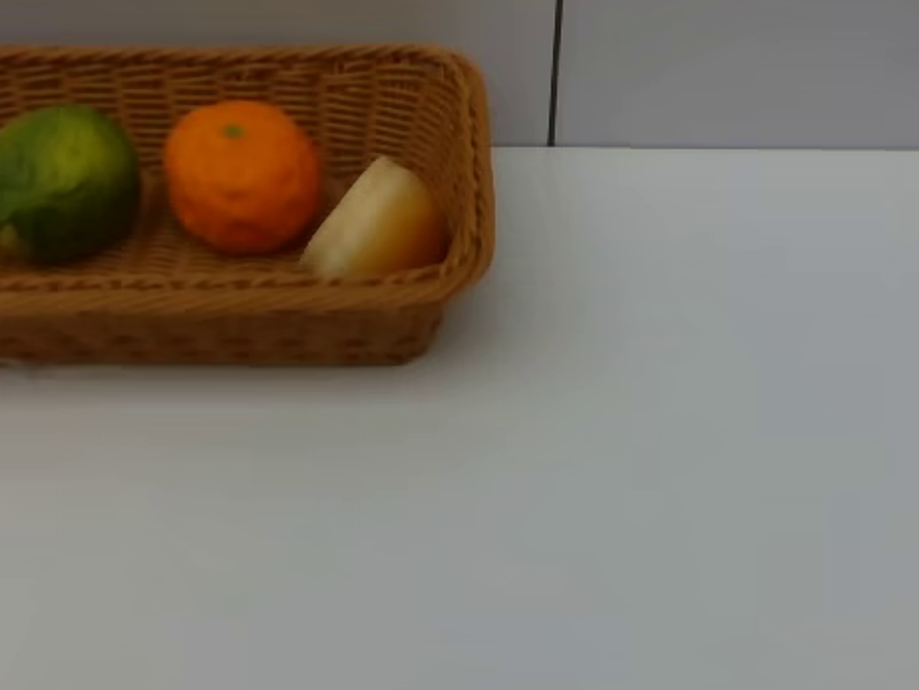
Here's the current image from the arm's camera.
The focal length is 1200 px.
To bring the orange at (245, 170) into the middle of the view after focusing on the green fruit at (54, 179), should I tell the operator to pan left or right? right
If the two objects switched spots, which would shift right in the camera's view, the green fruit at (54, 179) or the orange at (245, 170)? the green fruit
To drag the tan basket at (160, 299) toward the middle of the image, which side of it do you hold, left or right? right
